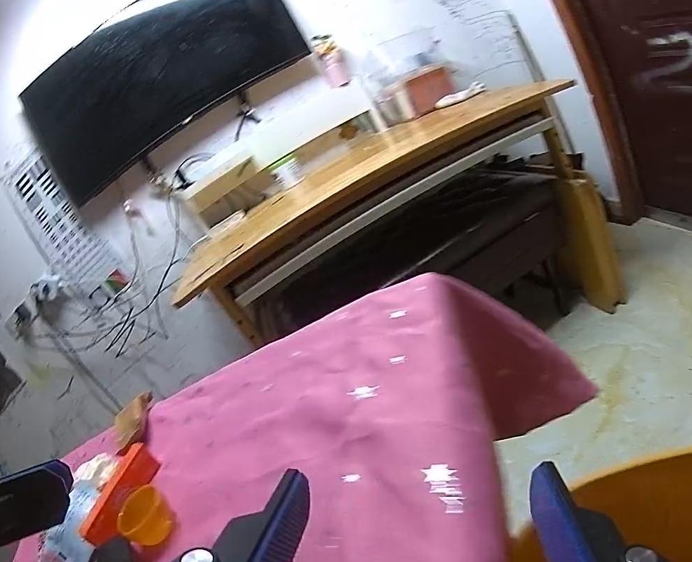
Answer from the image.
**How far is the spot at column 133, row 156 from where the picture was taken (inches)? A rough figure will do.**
52 in

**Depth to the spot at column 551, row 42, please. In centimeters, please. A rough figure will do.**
145 cm

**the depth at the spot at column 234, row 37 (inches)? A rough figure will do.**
51 in

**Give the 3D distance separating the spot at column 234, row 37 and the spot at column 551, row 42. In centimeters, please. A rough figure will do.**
122 cm

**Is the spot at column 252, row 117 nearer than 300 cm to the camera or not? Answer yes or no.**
yes

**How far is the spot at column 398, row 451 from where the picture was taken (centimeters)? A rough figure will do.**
18 cm

